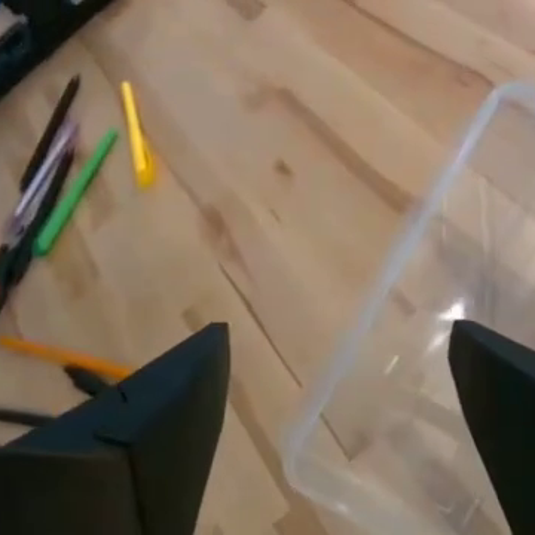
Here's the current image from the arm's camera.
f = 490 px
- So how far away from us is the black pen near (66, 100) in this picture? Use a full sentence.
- The distance from the camera to the black pen near (66, 100) is 0.511 m.
